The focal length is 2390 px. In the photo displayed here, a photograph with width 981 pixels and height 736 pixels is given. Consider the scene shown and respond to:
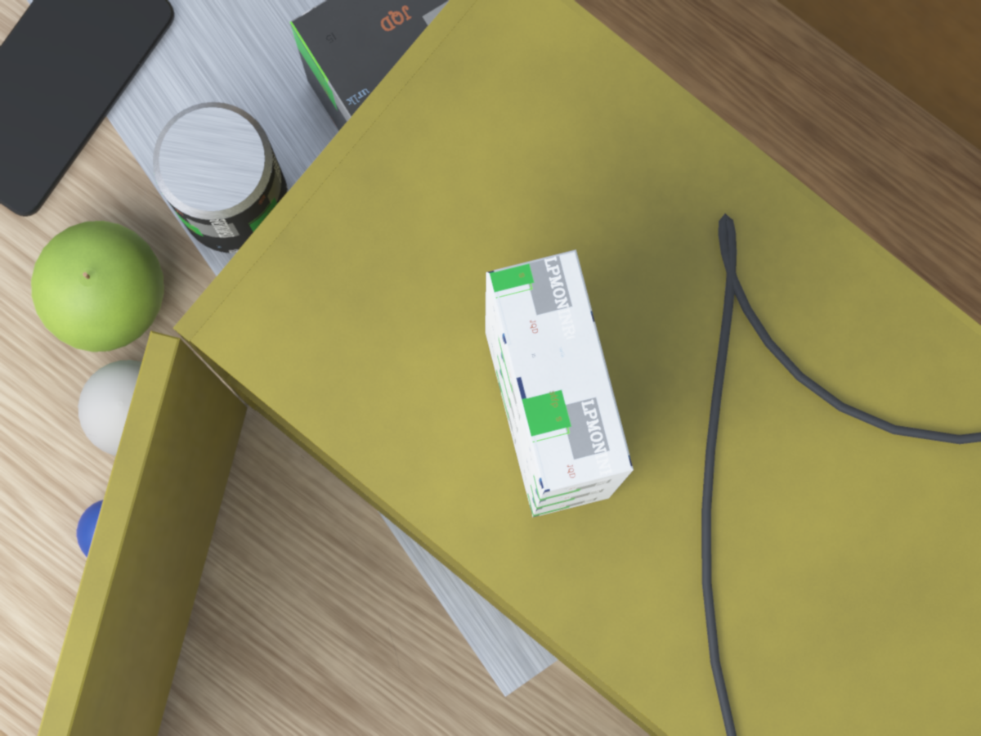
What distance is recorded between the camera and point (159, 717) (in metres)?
1.377

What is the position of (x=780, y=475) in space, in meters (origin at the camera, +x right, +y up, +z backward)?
(0.132, -0.049, -1.089)

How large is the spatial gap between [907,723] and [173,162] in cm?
51.1

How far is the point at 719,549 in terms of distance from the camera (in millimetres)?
1085

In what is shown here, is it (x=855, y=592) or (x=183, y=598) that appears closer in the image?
(x=855, y=592)

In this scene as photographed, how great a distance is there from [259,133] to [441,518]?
0.318 m

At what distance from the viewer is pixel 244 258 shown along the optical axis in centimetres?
109.9

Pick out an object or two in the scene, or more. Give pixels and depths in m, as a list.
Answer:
- box [555, 383]: 0.915 m

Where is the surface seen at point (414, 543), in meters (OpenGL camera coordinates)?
(-0.045, -0.104, -1.408)

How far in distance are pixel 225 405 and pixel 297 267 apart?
0.230 metres

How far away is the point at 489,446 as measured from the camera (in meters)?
1.090

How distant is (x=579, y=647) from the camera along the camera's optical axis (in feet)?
3.542

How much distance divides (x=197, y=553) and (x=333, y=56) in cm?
29.3

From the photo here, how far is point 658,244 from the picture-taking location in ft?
3.613

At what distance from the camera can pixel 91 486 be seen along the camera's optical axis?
1412 millimetres

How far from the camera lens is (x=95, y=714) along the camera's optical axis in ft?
3.722

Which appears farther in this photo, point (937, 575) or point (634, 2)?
point (634, 2)

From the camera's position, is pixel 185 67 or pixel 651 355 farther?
pixel 185 67
